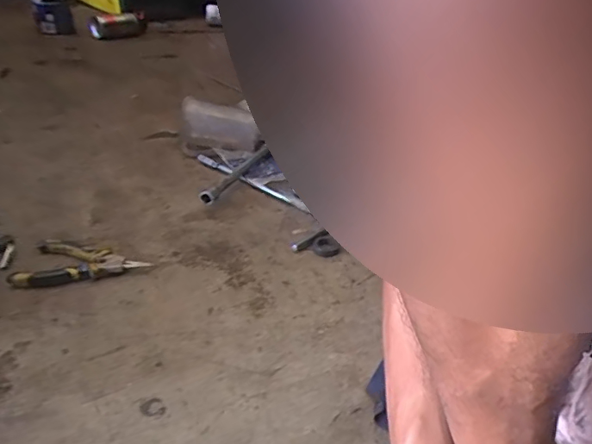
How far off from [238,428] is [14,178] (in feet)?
2.248

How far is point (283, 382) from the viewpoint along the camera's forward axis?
20.76 inches

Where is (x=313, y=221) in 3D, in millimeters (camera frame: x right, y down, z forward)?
(28, -1, 798)

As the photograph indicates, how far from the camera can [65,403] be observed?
504 millimetres

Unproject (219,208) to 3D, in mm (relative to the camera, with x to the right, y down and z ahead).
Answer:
(-119, -21, 828)

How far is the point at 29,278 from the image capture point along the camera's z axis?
0.650 metres

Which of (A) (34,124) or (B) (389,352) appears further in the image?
(A) (34,124)

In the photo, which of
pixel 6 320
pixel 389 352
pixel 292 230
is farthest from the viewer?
pixel 292 230

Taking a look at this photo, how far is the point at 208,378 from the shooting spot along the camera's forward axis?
20.84 inches

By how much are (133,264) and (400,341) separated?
447 millimetres

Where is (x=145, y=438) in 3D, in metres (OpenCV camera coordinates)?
(-0.134, 0.194, 0.472)

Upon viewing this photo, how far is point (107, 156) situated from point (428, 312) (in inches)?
36.28

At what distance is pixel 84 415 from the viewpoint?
1.615 feet

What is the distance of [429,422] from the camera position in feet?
0.956

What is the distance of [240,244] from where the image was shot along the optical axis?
74.4 cm

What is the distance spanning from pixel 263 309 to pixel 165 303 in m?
0.116

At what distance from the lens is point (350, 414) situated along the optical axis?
0.491 meters

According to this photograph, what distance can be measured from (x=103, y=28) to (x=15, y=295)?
182.3 cm

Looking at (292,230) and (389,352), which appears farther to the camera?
(292,230)

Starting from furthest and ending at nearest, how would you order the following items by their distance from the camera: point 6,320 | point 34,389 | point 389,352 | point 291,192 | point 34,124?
point 34,124, point 291,192, point 6,320, point 34,389, point 389,352

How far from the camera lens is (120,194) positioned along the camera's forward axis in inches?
34.36

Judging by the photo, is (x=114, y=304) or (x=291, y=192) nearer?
(x=114, y=304)

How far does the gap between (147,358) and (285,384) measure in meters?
0.148
